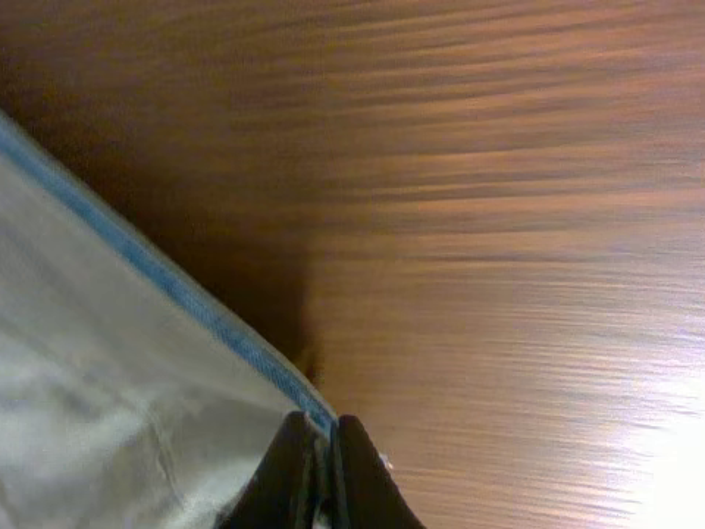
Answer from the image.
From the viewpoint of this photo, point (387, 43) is 4.0 in away.
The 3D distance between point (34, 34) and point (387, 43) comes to 3.7 in.
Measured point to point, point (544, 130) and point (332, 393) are 3.2 in apart.
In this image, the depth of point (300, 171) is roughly 4.5 in.
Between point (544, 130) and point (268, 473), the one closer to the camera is point (268, 473).
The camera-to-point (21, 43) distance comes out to 4.8 in.
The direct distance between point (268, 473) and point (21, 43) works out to 5.2 in.
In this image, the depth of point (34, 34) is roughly 4.7 in.
